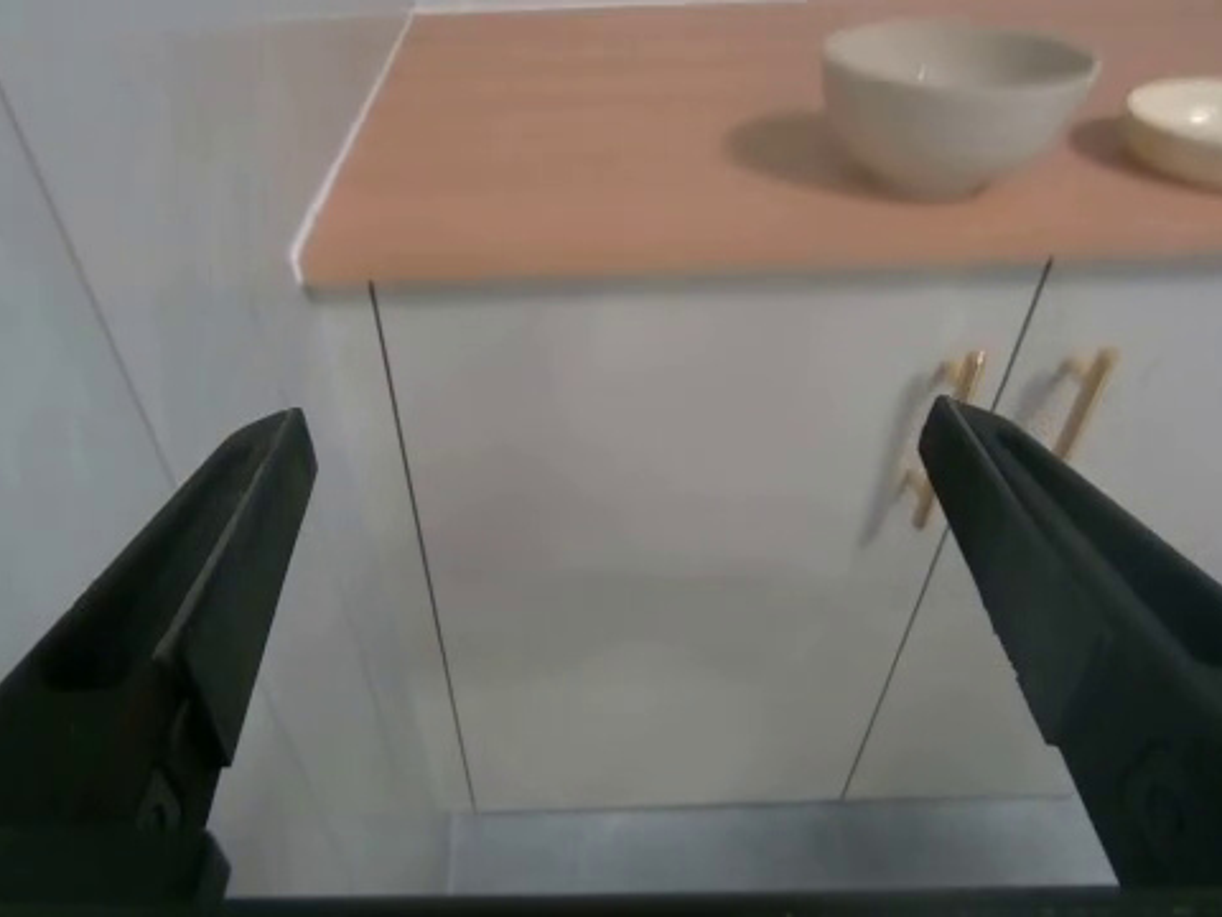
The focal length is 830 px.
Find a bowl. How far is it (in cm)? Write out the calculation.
Pixel: (950, 92)
Opposite edges: (826, 109), (1075, 109)
Size in pixels = 1075 - 826 = 249 px
Actual size ≈ 12.8 cm
Depth = focal length * actual size / size in pixels = 830 * 12.8 / 249 = 42.7 cm
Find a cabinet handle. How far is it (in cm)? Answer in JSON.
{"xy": [961, 373], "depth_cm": 52.1}
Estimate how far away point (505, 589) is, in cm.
65.0
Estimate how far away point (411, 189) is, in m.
0.490
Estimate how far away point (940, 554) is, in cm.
63.9
